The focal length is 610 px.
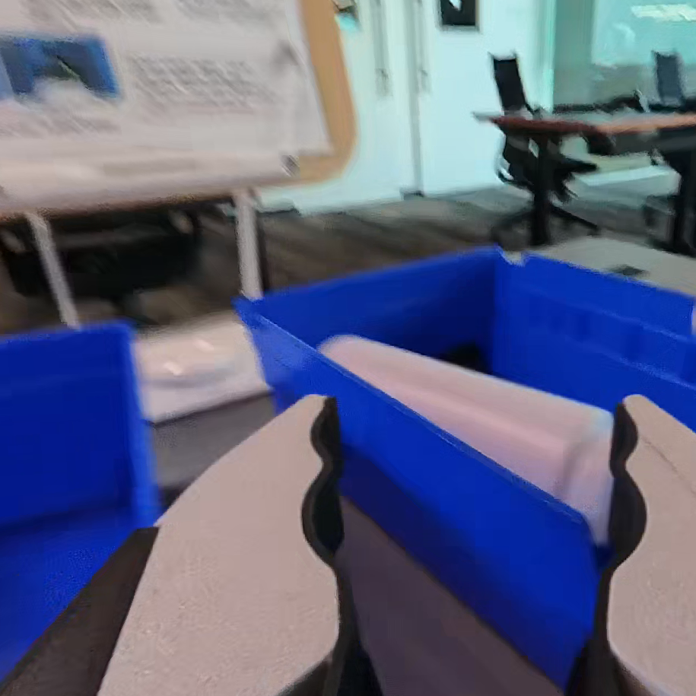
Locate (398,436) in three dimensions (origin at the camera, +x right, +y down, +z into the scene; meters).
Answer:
(0.023, 0.040, 0.259)

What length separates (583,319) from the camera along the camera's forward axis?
1.360 ft

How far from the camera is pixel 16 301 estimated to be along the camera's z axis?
3.36 m

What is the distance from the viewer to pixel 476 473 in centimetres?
21.1

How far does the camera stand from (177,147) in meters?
0.49

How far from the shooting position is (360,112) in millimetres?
5101

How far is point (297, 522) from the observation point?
0.09 metres

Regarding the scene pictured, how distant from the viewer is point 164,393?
52.1cm

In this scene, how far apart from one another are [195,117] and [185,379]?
0.632 ft

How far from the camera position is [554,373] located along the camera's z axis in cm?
44.3

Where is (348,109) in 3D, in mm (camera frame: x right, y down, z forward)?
(10, -187, 553)
